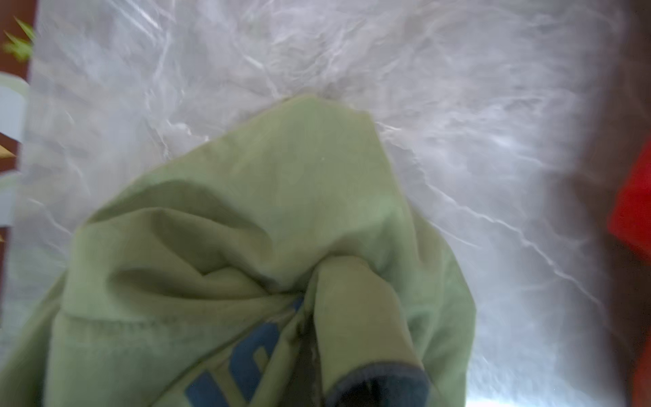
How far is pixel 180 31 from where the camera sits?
19.1 cm

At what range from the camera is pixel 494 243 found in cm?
12.1

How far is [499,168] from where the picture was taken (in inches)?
4.90

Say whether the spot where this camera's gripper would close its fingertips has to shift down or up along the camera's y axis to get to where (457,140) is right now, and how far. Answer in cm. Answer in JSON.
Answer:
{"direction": "up", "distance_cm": 8.3}

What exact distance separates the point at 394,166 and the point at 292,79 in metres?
0.09

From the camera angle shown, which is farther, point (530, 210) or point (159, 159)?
point (159, 159)

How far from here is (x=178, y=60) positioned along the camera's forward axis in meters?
0.19

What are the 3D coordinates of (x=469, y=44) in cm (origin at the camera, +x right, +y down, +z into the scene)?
(8.6, -8.7, 13.5)

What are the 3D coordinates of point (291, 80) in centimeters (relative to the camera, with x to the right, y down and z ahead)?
(-2.3, -7.9, 16.1)

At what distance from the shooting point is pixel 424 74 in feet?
0.46

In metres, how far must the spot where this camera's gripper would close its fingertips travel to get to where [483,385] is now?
0.09

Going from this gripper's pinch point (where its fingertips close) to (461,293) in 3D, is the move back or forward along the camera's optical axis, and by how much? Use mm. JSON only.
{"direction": "forward", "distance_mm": 26}

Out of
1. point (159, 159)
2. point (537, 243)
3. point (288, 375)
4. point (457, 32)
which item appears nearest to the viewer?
point (288, 375)

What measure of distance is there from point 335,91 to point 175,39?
151 mm

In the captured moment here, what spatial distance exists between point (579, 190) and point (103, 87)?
35.4 cm

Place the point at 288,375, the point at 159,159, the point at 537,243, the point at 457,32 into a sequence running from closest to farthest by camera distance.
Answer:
the point at 288,375 < the point at 537,243 < the point at 457,32 < the point at 159,159

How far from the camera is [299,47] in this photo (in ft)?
0.53

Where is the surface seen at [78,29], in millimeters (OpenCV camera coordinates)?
(-241, -158, 224)

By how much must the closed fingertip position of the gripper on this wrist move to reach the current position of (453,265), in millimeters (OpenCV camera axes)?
(70, -18, 29)

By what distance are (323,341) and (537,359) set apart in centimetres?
12.0

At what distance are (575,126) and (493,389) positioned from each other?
0.13 metres

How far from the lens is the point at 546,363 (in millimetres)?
111

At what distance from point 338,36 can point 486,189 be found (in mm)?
130

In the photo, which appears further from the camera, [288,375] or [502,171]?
[502,171]

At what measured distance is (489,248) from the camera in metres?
0.12

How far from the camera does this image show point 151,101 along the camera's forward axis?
0.19m
